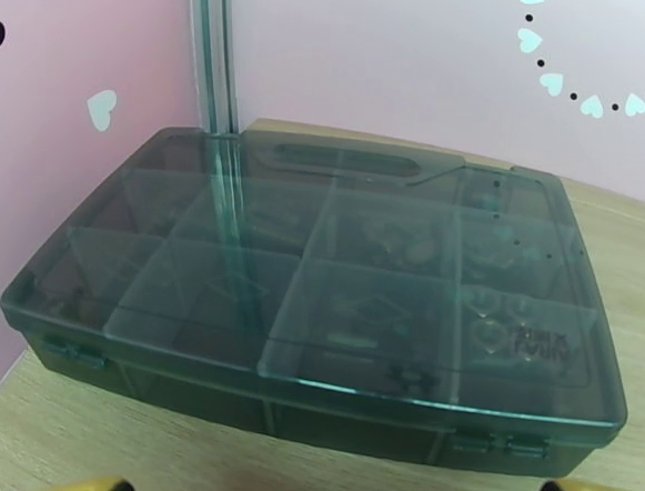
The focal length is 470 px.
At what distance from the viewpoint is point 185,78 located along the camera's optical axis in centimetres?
44.3

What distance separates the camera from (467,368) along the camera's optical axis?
0.170 m

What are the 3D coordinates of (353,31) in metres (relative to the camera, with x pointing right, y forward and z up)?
(0.029, 0.413, 0.206)

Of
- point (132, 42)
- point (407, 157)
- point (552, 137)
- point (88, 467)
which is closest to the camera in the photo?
point (88, 467)

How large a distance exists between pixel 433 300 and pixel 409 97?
0.952ft

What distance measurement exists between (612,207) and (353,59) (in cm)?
28.6

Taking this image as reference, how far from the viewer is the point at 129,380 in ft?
0.667

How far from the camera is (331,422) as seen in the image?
0.594ft

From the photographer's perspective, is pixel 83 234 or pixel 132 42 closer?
pixel 83 234

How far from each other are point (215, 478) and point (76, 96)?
0.292 m

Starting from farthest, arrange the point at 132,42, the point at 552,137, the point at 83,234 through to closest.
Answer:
1. the point at 552,137
2. the point at 132,42
3. the point at 83,234

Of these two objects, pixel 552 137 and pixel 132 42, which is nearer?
pixel 132 42

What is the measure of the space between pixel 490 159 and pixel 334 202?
0.246 m

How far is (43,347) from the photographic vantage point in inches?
7.99

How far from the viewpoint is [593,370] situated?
164 mm

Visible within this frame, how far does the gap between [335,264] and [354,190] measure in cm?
6.5

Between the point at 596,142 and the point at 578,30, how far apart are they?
0.112 m

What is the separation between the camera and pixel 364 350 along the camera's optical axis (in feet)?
0.581

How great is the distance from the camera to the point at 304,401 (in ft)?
0.561

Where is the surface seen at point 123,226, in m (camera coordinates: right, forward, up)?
(-0.110, 0.243, 0.012)

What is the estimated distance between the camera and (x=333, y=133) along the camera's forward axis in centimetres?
46.5

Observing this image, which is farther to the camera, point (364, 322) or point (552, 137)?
point (552, 137)

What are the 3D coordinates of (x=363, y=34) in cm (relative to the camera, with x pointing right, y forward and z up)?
(3.8, 41.1, 20.2)
